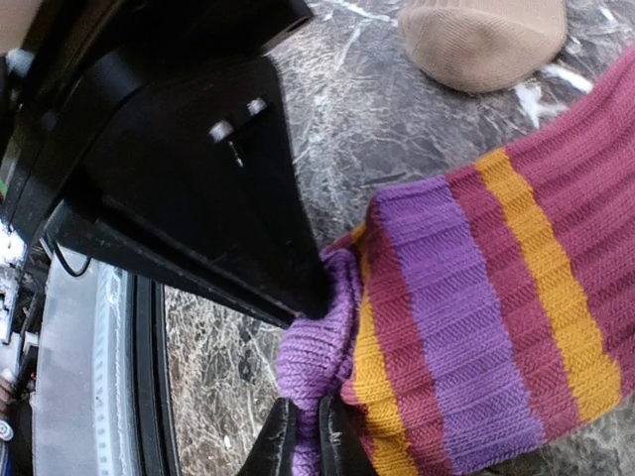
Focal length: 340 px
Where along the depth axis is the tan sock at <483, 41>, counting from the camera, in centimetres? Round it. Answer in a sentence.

The range from the camera to the tan sock at <483, 41> is 9 cm.

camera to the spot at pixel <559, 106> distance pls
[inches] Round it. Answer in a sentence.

The spot at pixel <559, 106> has a depth from the camera of 3 in.

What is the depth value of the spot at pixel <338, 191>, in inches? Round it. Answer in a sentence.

The depth of the spot at pixel <338, 191> is 5 in.

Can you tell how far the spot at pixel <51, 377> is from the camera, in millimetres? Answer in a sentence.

In this image, the depth of the spot at pixel <51, 377> is roughly 347 mm.

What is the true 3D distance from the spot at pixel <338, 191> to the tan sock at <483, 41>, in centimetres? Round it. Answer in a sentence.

In the real scene, the spot at pixel <338, 191> and the tan sock at <483, 41> are separated by 8 cm, point to point.

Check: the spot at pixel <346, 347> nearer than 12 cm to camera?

Yes.

